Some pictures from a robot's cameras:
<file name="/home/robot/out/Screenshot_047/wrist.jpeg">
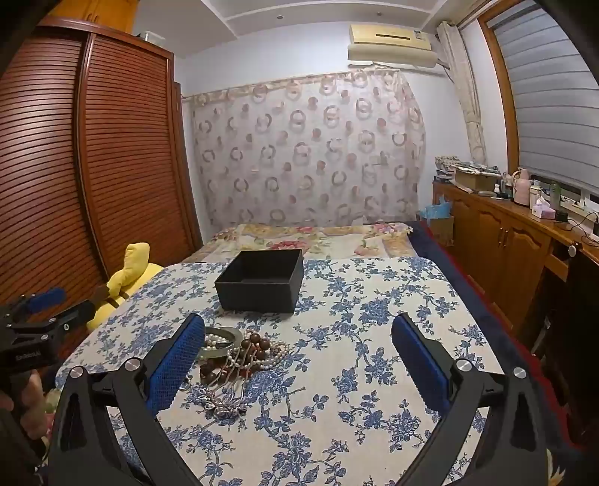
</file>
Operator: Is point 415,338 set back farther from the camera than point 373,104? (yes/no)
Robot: No
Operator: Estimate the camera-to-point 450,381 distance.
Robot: 0.2 feet
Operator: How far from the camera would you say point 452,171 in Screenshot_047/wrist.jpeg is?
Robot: 5.4 feet
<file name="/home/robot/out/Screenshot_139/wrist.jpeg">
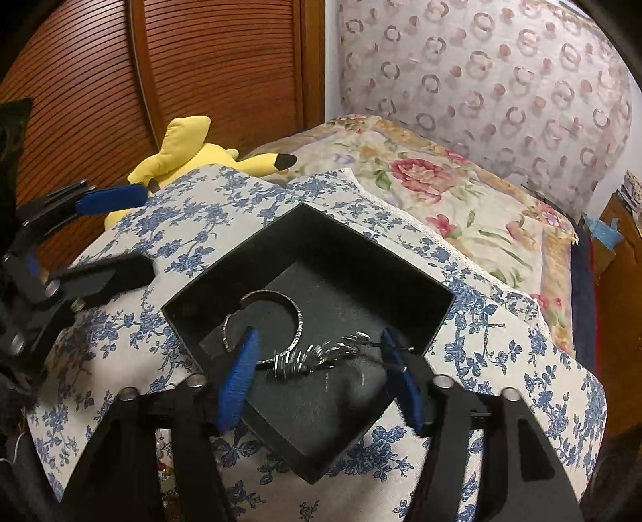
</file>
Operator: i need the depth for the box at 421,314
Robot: 0.5 feet
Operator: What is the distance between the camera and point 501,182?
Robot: 2.8 feet
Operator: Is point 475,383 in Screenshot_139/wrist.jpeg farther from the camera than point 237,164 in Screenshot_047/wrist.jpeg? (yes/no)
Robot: No
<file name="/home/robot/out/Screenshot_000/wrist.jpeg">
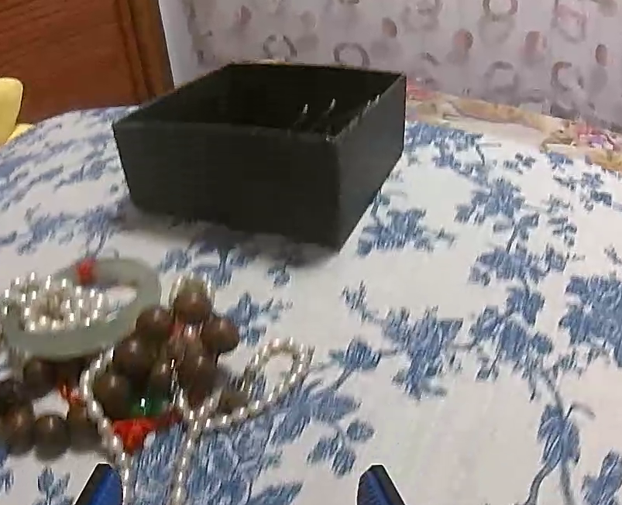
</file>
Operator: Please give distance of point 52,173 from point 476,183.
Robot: 1.0 feet
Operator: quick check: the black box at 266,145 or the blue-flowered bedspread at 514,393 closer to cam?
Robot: The blue-flowered bedspread
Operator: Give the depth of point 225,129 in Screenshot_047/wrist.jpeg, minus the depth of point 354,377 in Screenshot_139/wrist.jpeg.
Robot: 6.1 feet
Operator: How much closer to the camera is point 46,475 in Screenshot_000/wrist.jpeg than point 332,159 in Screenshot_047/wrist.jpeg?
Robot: 6.3 feet
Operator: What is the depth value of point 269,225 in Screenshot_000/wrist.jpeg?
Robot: 0.8 feet
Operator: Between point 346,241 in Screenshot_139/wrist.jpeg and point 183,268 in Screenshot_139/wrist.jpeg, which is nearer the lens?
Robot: Point 346,241 in Screenshot_139/wrist.jpeg
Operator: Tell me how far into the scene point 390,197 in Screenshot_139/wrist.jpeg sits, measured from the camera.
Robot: 2.4 feet
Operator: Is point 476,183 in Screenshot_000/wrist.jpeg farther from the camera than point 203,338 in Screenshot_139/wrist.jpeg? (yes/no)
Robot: Yes
